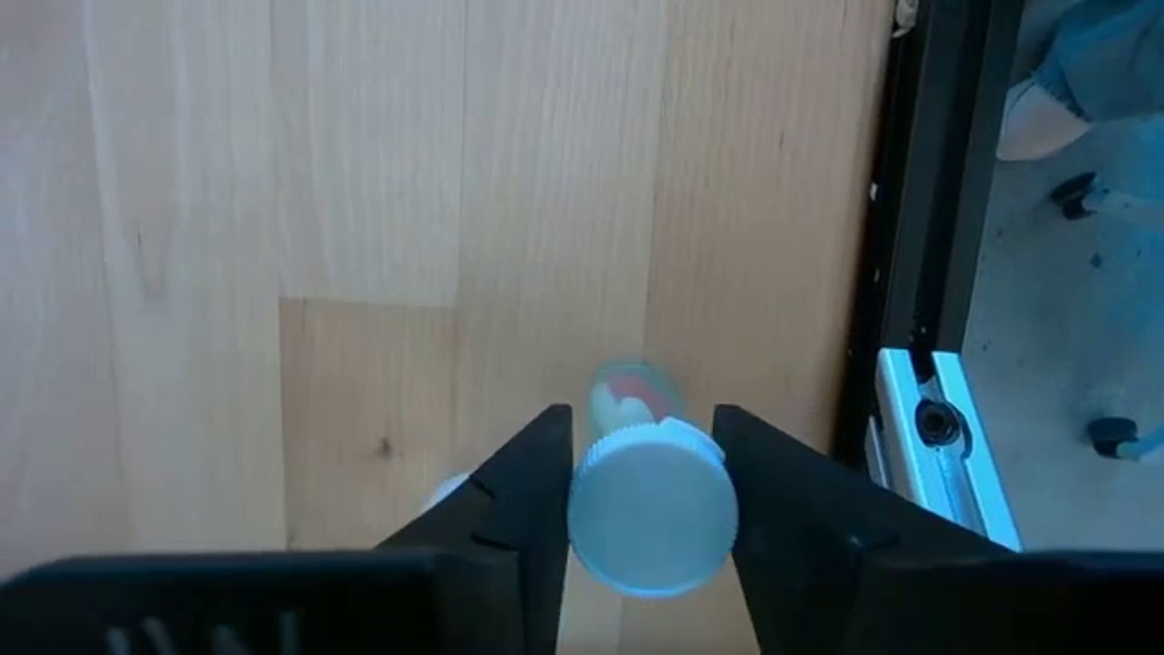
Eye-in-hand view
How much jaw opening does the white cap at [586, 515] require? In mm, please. 25 mm
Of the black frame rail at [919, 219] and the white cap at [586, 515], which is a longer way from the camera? the black frame rail
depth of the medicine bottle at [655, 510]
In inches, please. 3 in
